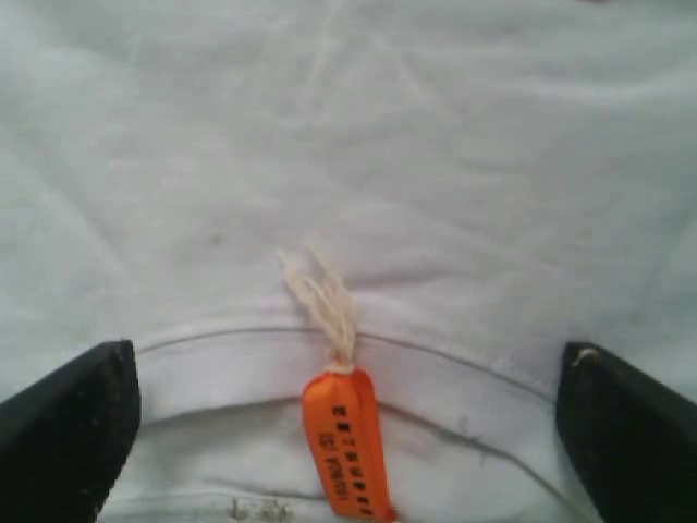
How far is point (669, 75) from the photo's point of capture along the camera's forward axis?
0.343 ft

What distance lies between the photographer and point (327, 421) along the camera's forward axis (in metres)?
0.12

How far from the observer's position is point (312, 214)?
123 millimetres

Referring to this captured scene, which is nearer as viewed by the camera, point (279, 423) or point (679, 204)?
point (679, 204)

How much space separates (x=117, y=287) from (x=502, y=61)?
0.10 metres

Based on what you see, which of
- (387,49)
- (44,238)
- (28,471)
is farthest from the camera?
(44,238)

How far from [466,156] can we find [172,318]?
82 millimetres

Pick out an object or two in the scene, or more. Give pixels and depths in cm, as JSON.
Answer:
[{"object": "ribbed collar", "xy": [219, 365], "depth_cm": 13.8}, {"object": "orange neck tag", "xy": [346, 445], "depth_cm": 12.1}]

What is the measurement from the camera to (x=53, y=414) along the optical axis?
0.09m

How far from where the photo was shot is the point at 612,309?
0.393 ft

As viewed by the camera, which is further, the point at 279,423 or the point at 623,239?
the point at 279,423

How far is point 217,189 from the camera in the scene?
0.12 meters

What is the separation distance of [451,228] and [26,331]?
114 mm

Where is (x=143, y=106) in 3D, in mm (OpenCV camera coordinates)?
(-46, -29, 121)

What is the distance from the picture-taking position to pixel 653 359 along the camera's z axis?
121 millimetres

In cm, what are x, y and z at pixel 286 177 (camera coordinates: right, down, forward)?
(-1.4, -1.4, 12.1)

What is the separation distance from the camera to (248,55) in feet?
0.38

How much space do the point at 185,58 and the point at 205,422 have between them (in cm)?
9.2
